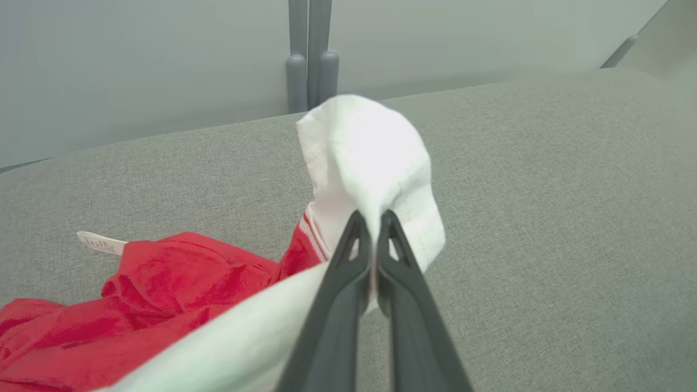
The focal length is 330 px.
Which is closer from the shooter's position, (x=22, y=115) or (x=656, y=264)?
(x=656, y=264)

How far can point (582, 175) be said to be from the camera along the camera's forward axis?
38.9cm

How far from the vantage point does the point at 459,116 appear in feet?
1.408

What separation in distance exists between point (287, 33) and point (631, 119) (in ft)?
1.916

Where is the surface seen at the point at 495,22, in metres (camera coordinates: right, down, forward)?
(0.329, -0.389, 0.708)

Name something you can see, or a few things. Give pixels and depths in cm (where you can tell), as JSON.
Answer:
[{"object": "red folds", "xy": [136, 293], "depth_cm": 21.6}, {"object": "white cloth", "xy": [369, 159]}]

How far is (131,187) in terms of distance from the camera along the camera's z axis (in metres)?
0.317

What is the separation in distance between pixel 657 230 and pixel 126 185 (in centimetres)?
59.2

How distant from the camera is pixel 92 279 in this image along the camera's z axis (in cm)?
26.8

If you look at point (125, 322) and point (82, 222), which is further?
point (82, 222)

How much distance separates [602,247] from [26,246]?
1.844 ft

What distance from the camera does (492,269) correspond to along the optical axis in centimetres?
30.7

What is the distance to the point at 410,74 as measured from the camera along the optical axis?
2.498ft

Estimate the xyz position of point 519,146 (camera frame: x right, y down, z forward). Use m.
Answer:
(0.218, -0.063, 0.402)

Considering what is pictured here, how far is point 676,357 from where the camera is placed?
0.957 feet

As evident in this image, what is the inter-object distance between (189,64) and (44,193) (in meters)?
0.347

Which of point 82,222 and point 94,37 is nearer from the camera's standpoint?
point 82,222

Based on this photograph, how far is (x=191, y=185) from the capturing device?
32.2 centimetres
